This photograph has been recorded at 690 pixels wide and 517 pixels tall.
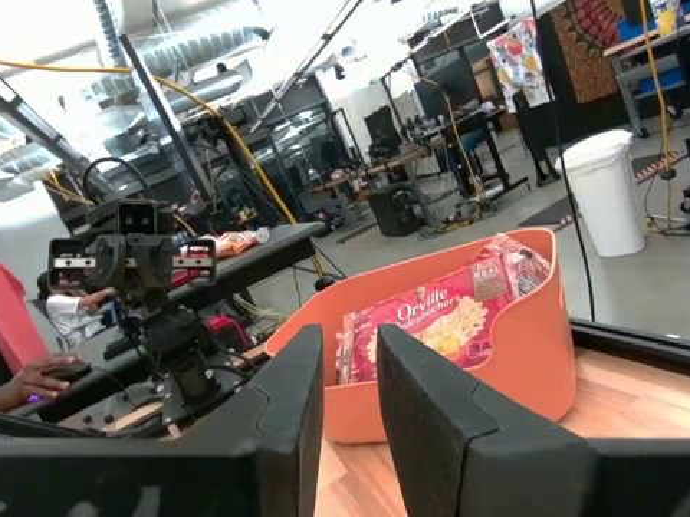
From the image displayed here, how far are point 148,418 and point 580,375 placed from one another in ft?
1.93

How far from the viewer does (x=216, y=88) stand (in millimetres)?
4758

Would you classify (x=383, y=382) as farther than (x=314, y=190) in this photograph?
No

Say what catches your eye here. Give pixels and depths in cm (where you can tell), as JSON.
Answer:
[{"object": "bags", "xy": [430, 323], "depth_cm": 43.5}, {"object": "basket", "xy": [502, 388]}]

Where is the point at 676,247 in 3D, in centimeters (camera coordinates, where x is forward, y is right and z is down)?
(252.8, 171.7, -5.5)

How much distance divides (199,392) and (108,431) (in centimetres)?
17.3

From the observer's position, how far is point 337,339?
0.52 metres

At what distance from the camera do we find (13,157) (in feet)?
12.61

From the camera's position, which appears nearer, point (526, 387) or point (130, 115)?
point (526, 387)

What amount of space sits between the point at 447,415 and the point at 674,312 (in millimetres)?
2354

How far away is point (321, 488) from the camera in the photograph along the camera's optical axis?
1.345ft

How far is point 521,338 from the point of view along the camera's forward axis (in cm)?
35.0

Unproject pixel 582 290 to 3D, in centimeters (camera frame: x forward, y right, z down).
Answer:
(245.9, 121.1, 16.7)

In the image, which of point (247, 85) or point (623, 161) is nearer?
point (623, 161)

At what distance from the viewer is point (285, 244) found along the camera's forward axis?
112.6cm

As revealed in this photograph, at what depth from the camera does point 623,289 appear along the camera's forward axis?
233.8cm

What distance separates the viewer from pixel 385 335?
102mm

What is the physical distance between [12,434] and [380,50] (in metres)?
5.12
